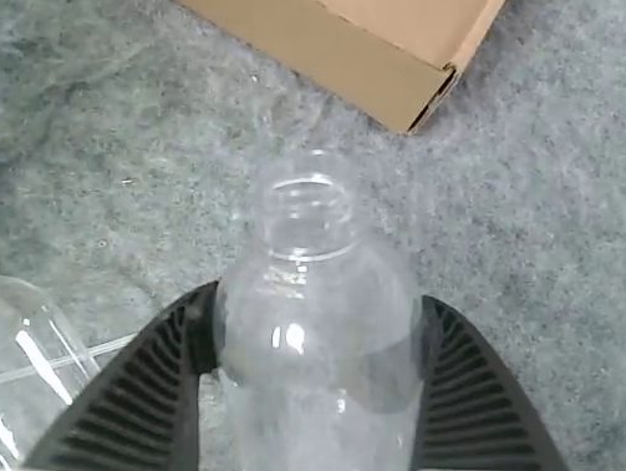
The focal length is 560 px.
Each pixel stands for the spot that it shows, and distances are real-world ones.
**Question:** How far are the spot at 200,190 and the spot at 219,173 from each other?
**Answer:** Straight line: 9 mm.

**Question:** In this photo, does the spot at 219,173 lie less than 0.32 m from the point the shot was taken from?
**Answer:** Yes

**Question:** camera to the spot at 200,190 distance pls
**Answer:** Roughly 210 mm from the viewpoint.

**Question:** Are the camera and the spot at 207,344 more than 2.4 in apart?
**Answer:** Yes

